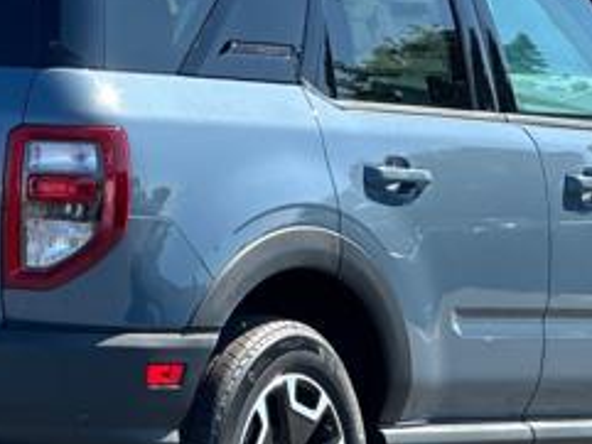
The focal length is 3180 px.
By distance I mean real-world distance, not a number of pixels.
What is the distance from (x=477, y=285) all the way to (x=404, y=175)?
0.46m

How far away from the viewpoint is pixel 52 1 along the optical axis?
24.4ft

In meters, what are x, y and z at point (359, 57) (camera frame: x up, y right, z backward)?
(0.43, 0.17, -8.28)

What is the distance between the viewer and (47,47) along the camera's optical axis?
24.2ft

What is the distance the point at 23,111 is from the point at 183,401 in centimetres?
78

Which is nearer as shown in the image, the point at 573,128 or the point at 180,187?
the point at 180,187

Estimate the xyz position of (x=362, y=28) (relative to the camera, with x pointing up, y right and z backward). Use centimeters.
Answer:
(51, 17, -832)

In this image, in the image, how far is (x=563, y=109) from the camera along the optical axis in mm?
9024

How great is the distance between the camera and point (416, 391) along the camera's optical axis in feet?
27.1

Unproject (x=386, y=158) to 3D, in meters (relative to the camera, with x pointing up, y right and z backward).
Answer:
(0.16, 0.23, -8.15)

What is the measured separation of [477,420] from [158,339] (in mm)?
1477

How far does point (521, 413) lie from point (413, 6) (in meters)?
1.17

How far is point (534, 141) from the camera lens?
8.76 meters

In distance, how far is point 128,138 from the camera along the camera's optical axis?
23.9 ft

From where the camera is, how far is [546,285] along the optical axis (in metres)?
8.72

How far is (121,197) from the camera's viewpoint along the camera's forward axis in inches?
286

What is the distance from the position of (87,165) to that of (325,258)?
2.80ft

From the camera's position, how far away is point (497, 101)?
28.7 ft

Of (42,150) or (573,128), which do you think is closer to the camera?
(42,150)

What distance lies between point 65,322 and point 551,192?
6.42 feet
